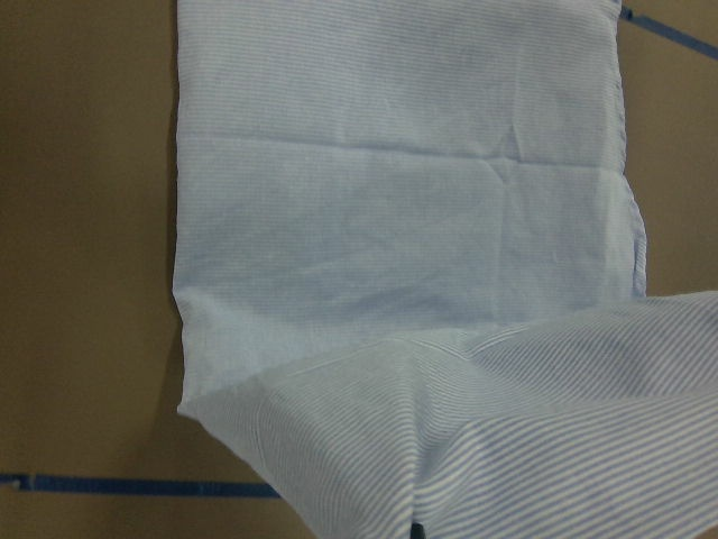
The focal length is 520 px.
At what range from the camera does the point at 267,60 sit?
33.1 cm

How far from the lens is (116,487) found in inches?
12.70

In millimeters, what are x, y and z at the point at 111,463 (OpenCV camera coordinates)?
(-153, 118, 322)

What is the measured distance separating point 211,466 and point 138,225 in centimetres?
16.2

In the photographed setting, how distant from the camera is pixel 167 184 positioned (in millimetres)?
319

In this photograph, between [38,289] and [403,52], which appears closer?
[38,289]

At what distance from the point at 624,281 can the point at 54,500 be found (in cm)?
42.9

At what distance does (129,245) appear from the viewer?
1.034 ft

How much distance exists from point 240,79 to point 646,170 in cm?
33.0

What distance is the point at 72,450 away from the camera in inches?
12.42

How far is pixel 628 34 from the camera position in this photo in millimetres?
416

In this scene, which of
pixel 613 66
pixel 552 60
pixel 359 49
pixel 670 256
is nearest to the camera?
pixel 359 49

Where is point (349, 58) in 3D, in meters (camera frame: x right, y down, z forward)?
(-0.007, -0.142, 0.347)

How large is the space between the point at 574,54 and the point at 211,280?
307mm

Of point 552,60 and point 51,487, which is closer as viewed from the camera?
point 51,487

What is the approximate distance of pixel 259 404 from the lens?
20.9cm

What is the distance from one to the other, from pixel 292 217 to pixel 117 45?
0.142 metres

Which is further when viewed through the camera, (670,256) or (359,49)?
(670,256)

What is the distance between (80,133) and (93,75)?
0.034 metres

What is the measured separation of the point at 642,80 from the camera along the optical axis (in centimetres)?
42.3

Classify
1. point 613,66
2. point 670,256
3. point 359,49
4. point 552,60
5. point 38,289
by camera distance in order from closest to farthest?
point 38,289 < point 359,49 < point 552,60 < point 613,66 < point 670,256

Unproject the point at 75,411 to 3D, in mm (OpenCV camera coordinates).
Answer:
(-171, 84, 314)

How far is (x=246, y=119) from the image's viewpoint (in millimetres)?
330
